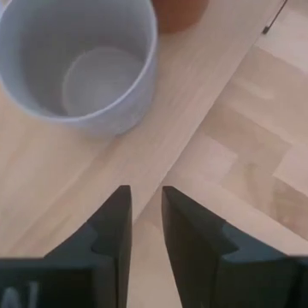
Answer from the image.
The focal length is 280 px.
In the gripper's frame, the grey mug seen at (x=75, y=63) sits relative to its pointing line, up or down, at 1.8 inches up.
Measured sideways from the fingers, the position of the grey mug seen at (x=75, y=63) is 2.2 inches to the left.
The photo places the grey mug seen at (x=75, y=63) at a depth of 9.8 inches.
